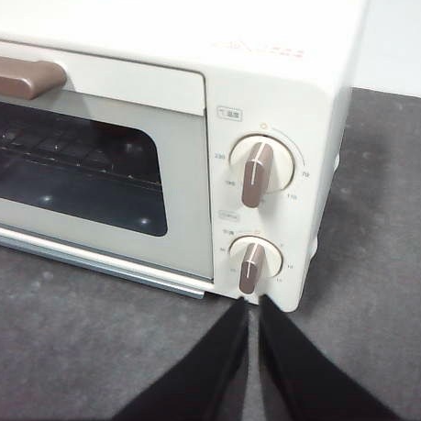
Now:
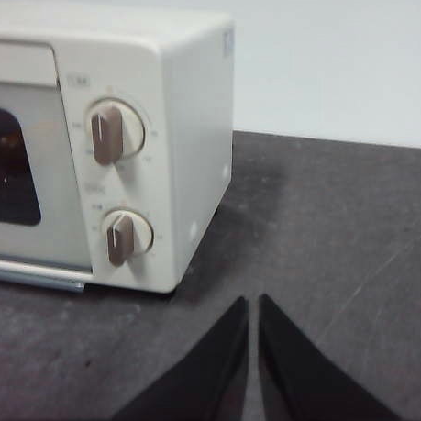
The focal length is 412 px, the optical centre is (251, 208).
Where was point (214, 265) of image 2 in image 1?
[322, 267]
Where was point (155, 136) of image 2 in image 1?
[306, 176]
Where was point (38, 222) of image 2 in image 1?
[164, 233]
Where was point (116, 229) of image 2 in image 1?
[251, 263]
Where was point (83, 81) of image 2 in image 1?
[235, 114]
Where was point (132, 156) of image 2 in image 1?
[276, 192]
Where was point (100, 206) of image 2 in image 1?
[232, 232]
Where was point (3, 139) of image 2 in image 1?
[135, 156]
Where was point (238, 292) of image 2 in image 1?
[350, 305]
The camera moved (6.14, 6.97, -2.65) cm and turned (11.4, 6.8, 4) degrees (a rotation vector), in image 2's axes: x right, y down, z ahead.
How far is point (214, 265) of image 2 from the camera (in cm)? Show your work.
In image 1: (322, 267)
Lens distortion: small
Corrected for the turn = (322, 267) rotated by (-11.4, -6.8, -4) degrees = (282, 349)
Parallax in y = 349 − 265 = 84 px
Pixels from centre = 349 − 208 = 141 px
Depth = (focal length × move down − pixels from centre × move ahead) ÷ parallax = (412 × 6.97 − 141 × (-2.65)) ÷ 84 = (2871.64 − (-373.65)) ÷ 84 = 3245.29 ÷ 84 = 38.6 cm
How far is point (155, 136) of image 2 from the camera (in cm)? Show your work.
In image 1: (306, 176)
Lens distortion: small
Corrected for the turn = (306, 176) rotated by (-11.4, -6.8, -4) degrees = (257, 256)
Parallax in y = 256 − 136 = 120 px
Pixels from centre = 256 − 208 = 48 px
Depth = (focal length × move down − pixels from centre × move ahead) ÷ parallax = (412 × 6.97 − 48 × (-2.65)) ÷ 120 = (2871.64 − (-127.2)) ÷ 120 = 2998.84 ÷ 120 = 25.0 cm
